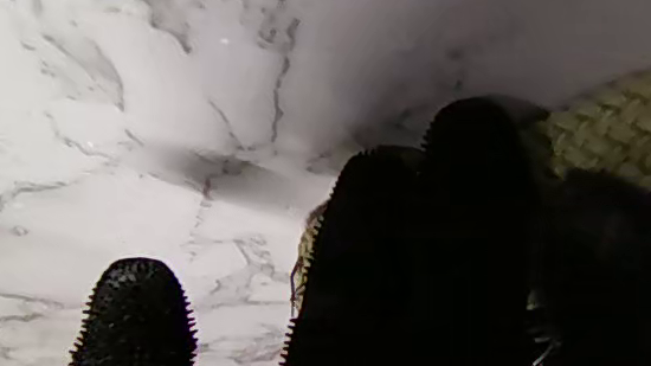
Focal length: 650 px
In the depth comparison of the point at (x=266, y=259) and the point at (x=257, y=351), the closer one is the point at (x=266, y=259).
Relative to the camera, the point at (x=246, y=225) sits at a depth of 17.7 centimetres.
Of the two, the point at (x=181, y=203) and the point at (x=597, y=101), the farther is the point at (x=181, y=203).
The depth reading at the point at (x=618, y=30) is 9.4 centimetres.
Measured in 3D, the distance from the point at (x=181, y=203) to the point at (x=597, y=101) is 10.3 centimetres.
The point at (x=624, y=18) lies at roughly 9.2 centimetres from the camera.
